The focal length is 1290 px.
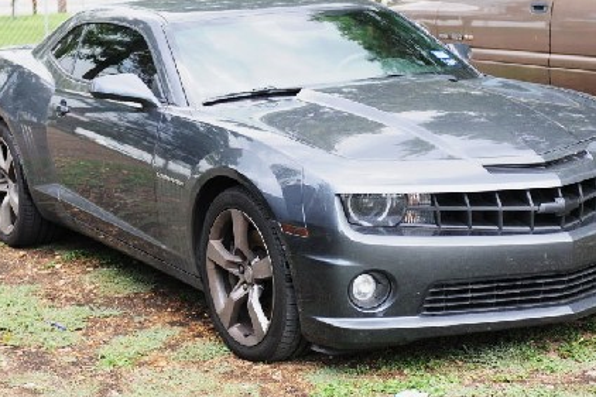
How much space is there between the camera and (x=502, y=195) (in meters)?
4.99

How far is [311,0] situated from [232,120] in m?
1.40

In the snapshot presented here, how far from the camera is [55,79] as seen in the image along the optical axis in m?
7.11

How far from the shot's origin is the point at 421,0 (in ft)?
33.0

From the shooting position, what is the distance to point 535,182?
195 inches

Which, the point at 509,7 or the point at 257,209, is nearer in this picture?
the point at 257,209

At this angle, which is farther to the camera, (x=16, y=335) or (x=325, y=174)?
(x=16, y=335)

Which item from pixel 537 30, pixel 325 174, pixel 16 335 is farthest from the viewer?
pixel 537 30

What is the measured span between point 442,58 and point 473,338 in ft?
5.89

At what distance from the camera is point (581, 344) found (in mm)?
5371

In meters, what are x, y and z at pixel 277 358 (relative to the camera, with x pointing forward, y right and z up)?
(5.27, -0.08, -0.65)

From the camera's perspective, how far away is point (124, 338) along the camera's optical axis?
229 inches

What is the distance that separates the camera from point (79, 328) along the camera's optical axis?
602cm

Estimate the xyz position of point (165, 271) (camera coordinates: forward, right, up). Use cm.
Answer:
(613, -63, -35)

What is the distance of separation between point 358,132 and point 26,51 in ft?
10.5

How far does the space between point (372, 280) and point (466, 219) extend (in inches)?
17.1

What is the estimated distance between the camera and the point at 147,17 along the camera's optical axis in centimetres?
652

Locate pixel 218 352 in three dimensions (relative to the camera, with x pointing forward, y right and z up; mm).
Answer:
(5540, -342, -659)

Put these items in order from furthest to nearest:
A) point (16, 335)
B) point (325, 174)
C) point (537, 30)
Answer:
point (537, 30) > point (16, 335) > point (325, 174)

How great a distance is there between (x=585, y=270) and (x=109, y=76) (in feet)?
8.01

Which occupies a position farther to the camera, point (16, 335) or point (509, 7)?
point (509, 7)

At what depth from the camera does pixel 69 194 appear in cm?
686

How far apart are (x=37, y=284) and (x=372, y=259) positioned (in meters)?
2.57
